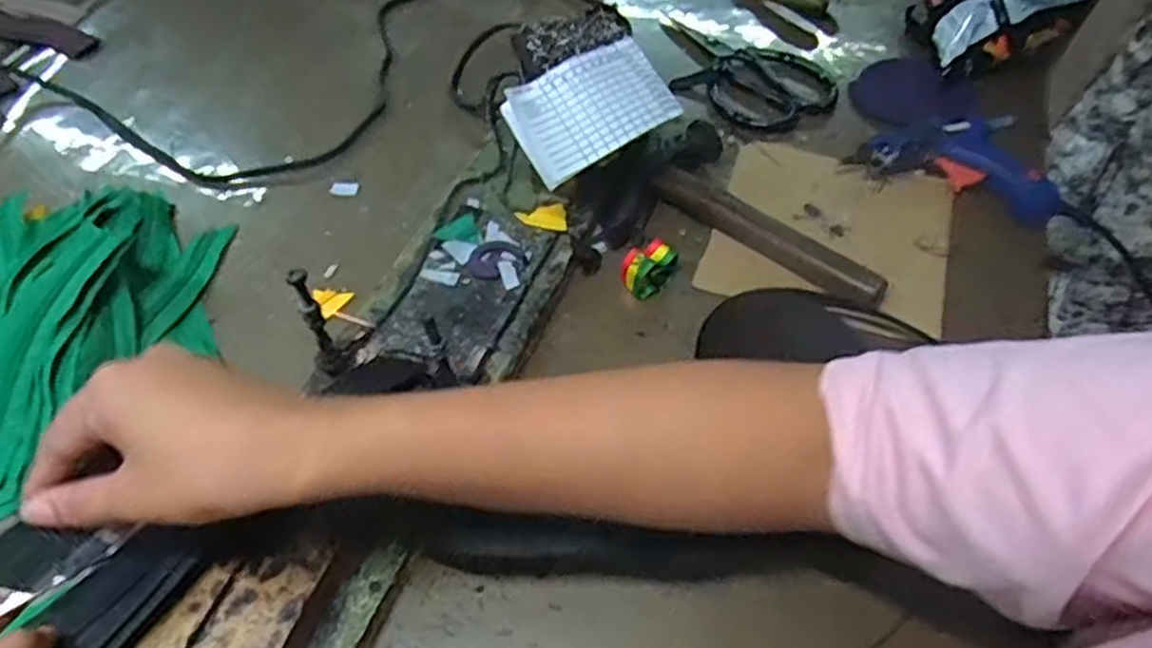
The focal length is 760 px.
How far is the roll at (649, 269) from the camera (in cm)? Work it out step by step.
Edges: (667, 243), (630, 293)
Physical size across the line of sight ≈ 4.1 cm
Apparent size = √((667 − 630)² + (293 − 243)²) = 62 px
Distance = focal length × physical size ÷ apparent size = 760 × 4.1 ÷ 62 = 50.3 cm
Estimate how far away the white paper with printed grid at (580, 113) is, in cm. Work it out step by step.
Edges: (519, 145), (653, 68)
Physical size across the line of sight ≈ 9.6 cm
Apparent size = √((653 − 519)² + (145 − 68)²) = 155 px
Distance = focal length × physical size ÷ apparent size = 760 × 9.6 ÷ 155 = 47.1 cm
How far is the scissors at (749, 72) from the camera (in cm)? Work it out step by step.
Edges: (662, 28), (831, 79)
Physical size across the line of sight ≈ 14.8 cm
Apparent size = √((831 − 662)² + (79 − 28)²) = 177 px
Distance = focal length × physical size ÷ apparent size = 760 × 14.8 ÷ 177 = 63.5 cm
